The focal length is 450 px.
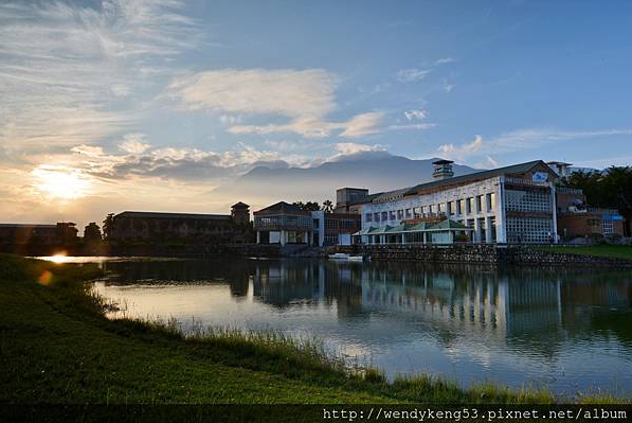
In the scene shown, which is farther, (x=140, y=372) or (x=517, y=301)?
(x=517, y=301)

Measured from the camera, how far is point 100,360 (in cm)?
997

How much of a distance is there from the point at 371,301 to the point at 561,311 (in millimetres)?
10250

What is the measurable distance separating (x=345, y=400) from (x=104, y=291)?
28968 mm

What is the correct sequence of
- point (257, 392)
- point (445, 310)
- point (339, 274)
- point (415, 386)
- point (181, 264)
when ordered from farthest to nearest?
point (181, 264) > point (339, 274) > point (445, 310) > point (415, 386) > point (257, 392)

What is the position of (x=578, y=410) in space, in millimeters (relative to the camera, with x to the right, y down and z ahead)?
(4946, 3751, 8524)

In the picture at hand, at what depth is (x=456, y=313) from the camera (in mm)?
23052

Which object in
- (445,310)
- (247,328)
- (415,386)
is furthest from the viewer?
(445,310)

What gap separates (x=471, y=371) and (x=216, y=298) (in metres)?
19.7

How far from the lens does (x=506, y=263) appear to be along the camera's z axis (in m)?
55.5

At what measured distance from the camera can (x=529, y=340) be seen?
16.8 m

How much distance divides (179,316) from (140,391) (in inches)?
568

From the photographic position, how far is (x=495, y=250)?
56283mm

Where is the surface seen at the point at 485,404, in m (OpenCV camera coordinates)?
(3.38, 3.84, 9.03)

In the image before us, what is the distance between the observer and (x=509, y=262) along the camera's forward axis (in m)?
55.7

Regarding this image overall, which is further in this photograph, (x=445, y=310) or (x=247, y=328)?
(x=445, y=310)

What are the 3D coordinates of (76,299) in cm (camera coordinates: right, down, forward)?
(-1180, 434, 2236)

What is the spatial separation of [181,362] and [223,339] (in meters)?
3.16

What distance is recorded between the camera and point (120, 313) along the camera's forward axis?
22.2 meters

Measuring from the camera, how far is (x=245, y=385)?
902 cm

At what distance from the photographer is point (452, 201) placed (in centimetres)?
7778

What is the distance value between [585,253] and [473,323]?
38561mm

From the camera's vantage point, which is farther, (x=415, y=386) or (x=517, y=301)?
(x=517, y=301)
